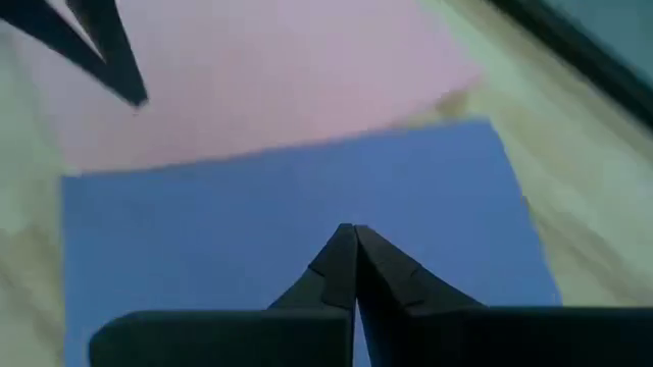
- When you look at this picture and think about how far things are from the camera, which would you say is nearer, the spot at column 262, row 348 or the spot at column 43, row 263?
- The closer one is the spot at column 262, row 348.
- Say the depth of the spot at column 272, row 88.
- The depth is 0.250 meters.
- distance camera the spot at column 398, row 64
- It's 0.269 meters away.
